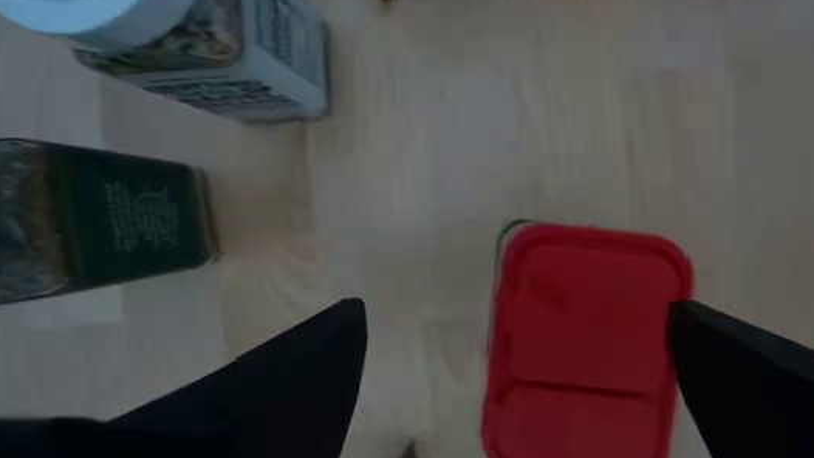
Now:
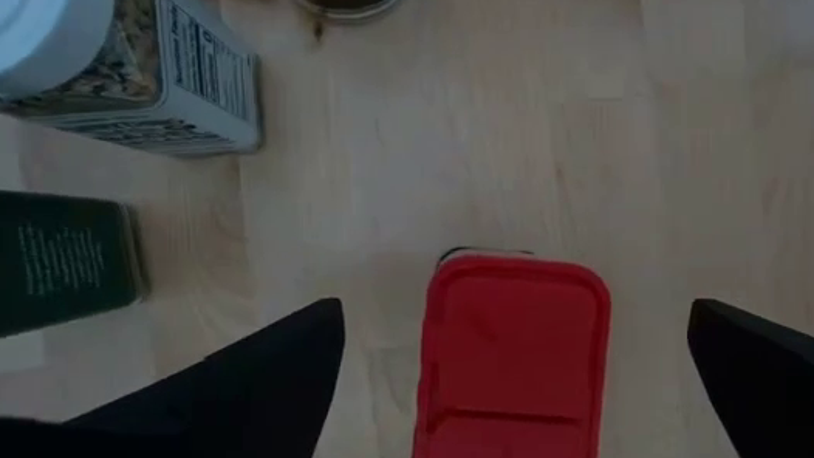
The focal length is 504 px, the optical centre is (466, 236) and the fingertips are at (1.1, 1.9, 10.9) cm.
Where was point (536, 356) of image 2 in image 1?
[612, 329]
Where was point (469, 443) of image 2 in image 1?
[539, 414]
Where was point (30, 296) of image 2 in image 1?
[116, 250]
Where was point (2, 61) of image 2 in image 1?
[102, 14]
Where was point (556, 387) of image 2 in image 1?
[631, 361]
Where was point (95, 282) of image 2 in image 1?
[173, 241]
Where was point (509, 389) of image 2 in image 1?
[582, 361]
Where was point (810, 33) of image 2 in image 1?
out of view
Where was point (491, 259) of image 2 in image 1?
[567, 228]
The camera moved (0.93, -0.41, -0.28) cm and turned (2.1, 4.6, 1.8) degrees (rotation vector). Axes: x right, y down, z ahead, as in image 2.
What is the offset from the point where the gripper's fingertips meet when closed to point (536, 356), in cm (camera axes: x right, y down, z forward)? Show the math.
In image 1: (612, 329)
Lens distortion: small
Without the rotation = (612, 329) rotated by (-2.1, -4.6, -1.8) degrees = (573, 342)
Parallax in x = 573 - 536 = 37 px
Pixels from centre = 573 - 466 = 107 px
Depth = (focal length * move right - pixels from centre * move ahead) / parallax = (504 * 0.93 - 107 * (-0.28)) / 37 = (468.72 - (-29.96)) / 37 = 498.68 / 37 = 13.5 cm
Right of the camera = (x - centre x) * depth / focal length = (536 - 466) * 13.5 / 504 = 1.9 cm
Down from the camera = (y - centre y) * depth / focal length = (356 - 236) * 13.5 / 504 = 3.2 cm
Offset = (right, down, depth) - fingertips = (1.9, 3.2, 13.5) - (1.1, 1.9, 10.9) = (0.8, 1.3, 2.6) cm
Between the fingers? no
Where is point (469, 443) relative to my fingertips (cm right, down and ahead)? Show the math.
In image 1: (539, 414)
Lens distortion: small
Without the rotation = (539, 414) rotated by (-2.1, -4.6, -1.8) degrees = (505, 432)
Parallax in x = 505 - 469 = 36 px
Pixels from centre = 505 - 466 = 39 px
Depth = (focal length * move right - pixels from centre * move ahead) / parallax = (504 * 0.93 - 39 * (-0.28)) / 36 = (468.72 - (-10.92)) / 36 = 479.64 / 36 = 13.3 cm
Right of the camera = (x - centre x) * depth / focal length = (469 - 466) * 13.3 / 504 = 0.1 cm
Down from the camera = (y - centre y) * depth / focal length = (443 - 236) * 13.3 / 504 = 5.5 cm
Offset = (right, down, depth) - fingertips = (0.1, 5.5, 13.3) - (1.1, 1.9, 10.9) = (-1.0, 3.6, 2.4) cm
Between the fingers? no
